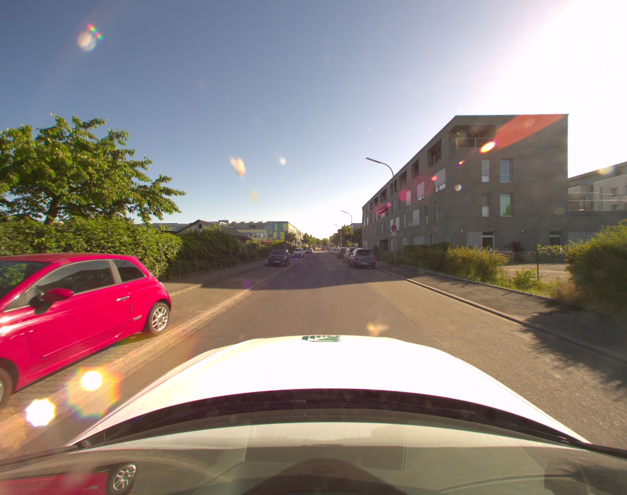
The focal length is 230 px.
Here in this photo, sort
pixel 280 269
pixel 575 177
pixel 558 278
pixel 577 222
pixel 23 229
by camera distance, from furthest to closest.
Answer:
pixel 575 177 > pixel 577 222 > pixel 280 269 > pixel 558 278 > pixel 23 229

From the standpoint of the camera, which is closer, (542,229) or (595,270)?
(595,270)

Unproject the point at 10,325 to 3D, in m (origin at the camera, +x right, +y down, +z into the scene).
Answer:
(-2.91, 0.74, 2.22)

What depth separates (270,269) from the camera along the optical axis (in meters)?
16.7

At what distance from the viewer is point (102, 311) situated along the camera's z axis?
10.3 ft

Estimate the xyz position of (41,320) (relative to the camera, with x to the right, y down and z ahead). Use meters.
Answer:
(-2.88, 0.77, 2.45)

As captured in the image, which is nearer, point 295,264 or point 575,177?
point 295,264

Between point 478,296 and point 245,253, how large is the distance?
1787 centimetres

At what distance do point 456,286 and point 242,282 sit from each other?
878 cm

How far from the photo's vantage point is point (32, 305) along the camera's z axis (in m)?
2.39

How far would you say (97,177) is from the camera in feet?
22.6

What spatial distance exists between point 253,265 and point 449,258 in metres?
13.4

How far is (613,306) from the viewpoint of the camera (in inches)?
200

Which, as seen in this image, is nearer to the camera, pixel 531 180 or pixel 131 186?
pixel 131 186

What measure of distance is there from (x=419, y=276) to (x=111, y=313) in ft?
39.8

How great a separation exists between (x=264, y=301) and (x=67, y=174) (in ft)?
21.8

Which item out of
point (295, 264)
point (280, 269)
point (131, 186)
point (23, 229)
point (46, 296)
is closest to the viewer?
point (46, 296)

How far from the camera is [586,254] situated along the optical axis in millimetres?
5538

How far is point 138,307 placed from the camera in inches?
148

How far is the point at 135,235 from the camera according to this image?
8.32 m

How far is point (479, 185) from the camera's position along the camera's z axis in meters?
24.6

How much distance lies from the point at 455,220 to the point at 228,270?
2327cm

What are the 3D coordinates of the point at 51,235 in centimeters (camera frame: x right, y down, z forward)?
(-632, -24, 557)
